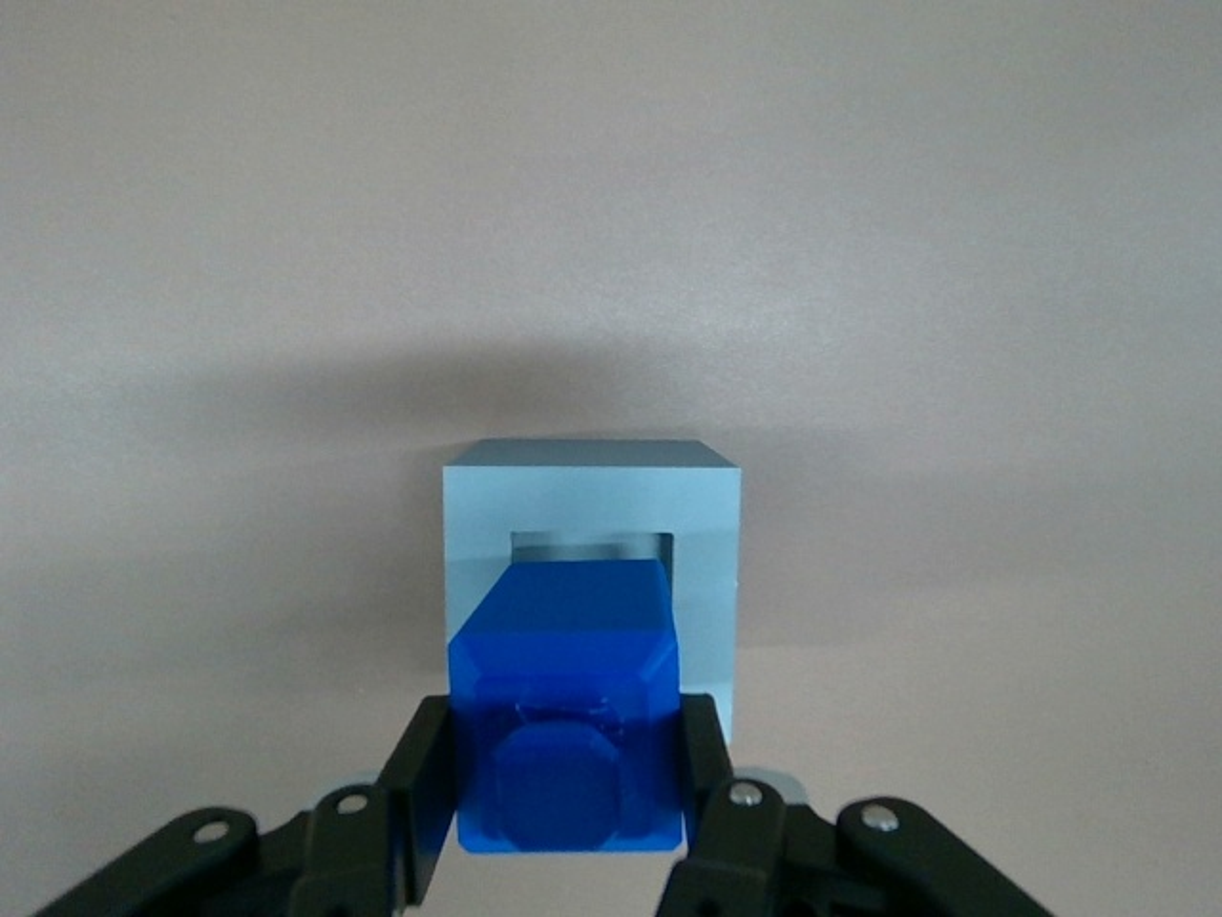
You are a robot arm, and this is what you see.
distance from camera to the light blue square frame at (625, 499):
0.227 m
